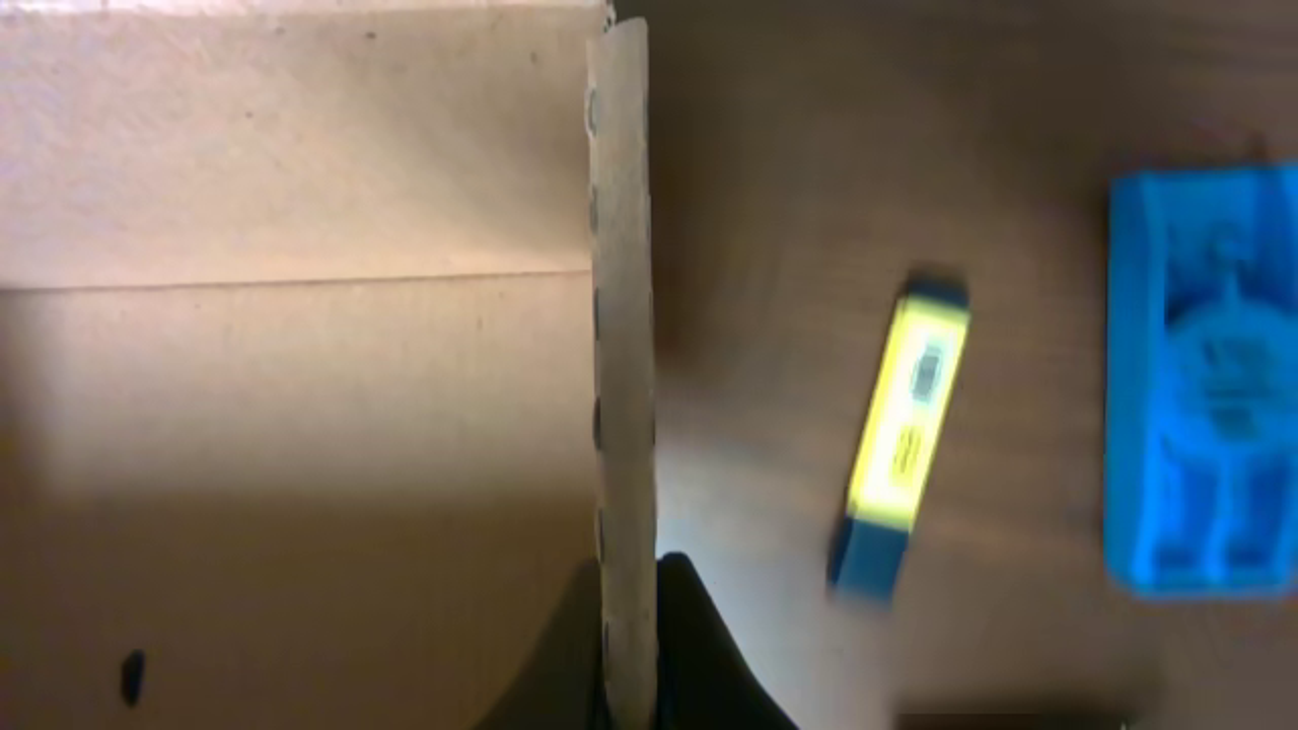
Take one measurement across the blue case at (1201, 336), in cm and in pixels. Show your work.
Real size ≈ 14.7 cm
Opposite edges: (1201, 173), (1201, 597)
Apparent size = 597 - 173 = 424 px
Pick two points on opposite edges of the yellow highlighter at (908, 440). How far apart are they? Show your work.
Real size ≈ 2.5 cm
Opposite edges: (865, 429), (934, 447)
Apparent size = √((934 - 865)² + (447 - 429)²) = 71 px
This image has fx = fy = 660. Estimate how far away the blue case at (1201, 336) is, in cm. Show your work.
Distance from the camera = focal length · real size / apparent size = 660 · 14.7 / 424 = 22.9 cm
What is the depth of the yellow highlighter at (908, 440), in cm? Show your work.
Distance from the camera = focal length · real size / apparent size = 660 · 2.5 / 71 = 23.2 cm
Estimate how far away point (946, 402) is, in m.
0.246
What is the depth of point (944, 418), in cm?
24.7
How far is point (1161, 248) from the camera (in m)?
0.217
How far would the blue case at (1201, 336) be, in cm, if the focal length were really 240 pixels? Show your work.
Distance from the camera = focal length · real size / apparent size = 240 · 14.7 / 424 = 8.3 cm
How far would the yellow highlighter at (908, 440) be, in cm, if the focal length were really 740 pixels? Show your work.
Distance from the camera = focal length · real size / apparent size = 740 · 2.5 / 71 = 26.1 cm
